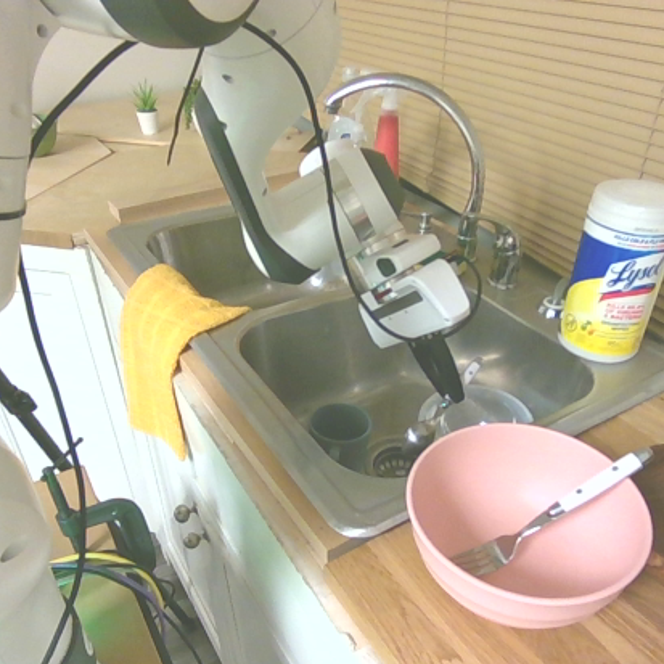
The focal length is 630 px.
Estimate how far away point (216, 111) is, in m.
0.503
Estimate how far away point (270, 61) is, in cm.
45.0
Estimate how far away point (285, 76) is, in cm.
46.6
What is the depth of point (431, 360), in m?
0.792
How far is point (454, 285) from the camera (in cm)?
70.8
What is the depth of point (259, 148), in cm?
53.2
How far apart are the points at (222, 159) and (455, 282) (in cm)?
29.9
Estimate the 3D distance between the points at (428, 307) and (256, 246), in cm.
20.9
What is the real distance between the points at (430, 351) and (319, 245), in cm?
20.9
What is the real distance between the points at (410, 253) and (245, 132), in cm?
25.5
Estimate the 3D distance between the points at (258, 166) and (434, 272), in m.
0.243
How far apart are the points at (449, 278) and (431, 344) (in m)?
0.101
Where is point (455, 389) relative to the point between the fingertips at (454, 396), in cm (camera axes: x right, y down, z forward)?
0.0, -0.8, -1.0
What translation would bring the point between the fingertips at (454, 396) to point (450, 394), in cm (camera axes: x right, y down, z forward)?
-0.7, -0.2, -1.3
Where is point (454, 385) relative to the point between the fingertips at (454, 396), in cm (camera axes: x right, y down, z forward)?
-0.2, -1.5, -1.2
